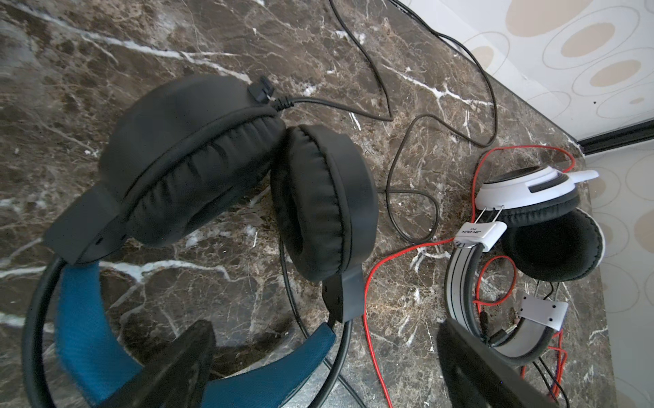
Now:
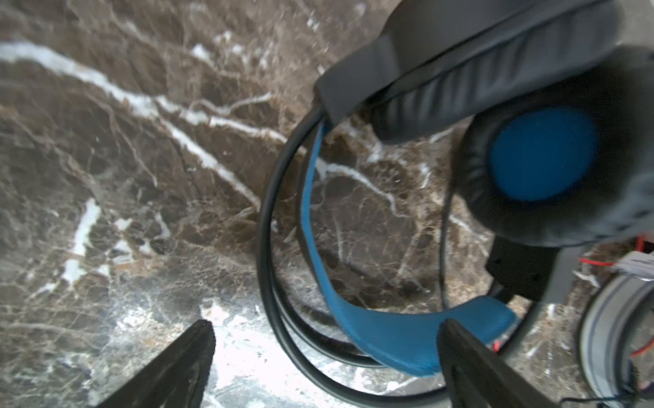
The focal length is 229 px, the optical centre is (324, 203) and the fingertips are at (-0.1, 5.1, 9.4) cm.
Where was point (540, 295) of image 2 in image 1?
[341, 316]
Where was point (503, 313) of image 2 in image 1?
[326, 338]
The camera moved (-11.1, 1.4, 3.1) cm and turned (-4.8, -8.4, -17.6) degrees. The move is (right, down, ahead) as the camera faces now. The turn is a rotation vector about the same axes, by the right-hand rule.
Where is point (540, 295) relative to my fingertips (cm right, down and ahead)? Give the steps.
In image 1: (341, 316)
Lens distortion: small
Corrected for the turn = (341, 316) rotated by (4.8, 8.4, 17.6) degrees = (342, 299)
Shift in x = 342 − 540 = -198 px
Pixels from centre = 342 − 324 = 18 px
Depth = (focal length × move right − pixels from centre × move ahead) / shift = (229 × (-11.1) − 18 × 3.1) / (-198) = (-2541.9 − 55.8) / (-198) = -2597.7 / (-198) = 13.1 cm
Right of the camera ≈ 12.4 cm
Down from the camera ≈ 4.9 cm
From the fingertips = (right, down, depth) − fingertips = (12.4, 4.9, 13.1) − (-0.1, 5.1, 9.4) = (12.5, -0.2, 3.7) cm
If I closed now, would that point be between the fingertips? no
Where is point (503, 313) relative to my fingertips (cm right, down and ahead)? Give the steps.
In image 1: (326, 338)
Lens distortion: small
Corrected for the turn = (326, 338) rotated by (4.8, 8.4, 17.6) degrees = (322, 313)
Shift in x = 322 − 503 = -181 px
Pixels from centre = 322 − 324 = -2 px
Depth = (focal length × move right − pixels from centre × move ahead) / shift = (229 × (-11.1) − (-2) × 3.1) / (-181) = (-2541.9 − (-6.2)) / (-181) = -2535.7 / (-181) = 14.0 cm
Right of the camera ≈ 11.0 cm
Down from the camera ≈ 6.3 cm
From the fingertips = (right, down, depth) − fingertips = (11.0, 6.3, 14.0) − (-0.1, 5.1, 9.4) = (11.1, 1.2, 4.6) cm
If I closed now, would that point be between the fingertips? no
